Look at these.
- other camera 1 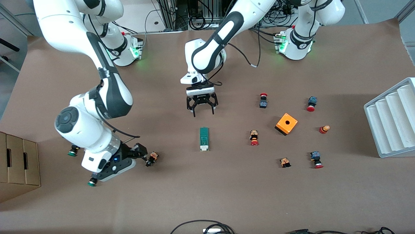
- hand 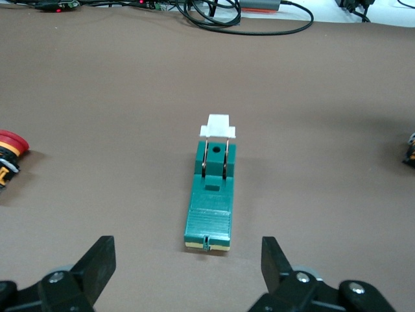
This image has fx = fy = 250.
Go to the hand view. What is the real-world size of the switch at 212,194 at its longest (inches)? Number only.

5.5

